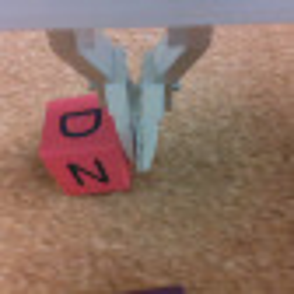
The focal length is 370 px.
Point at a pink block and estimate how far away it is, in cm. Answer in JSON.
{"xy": [82, 148], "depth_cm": 15.9}
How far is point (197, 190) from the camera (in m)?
0.19
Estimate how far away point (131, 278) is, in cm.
16.5
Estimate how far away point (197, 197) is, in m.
0.19
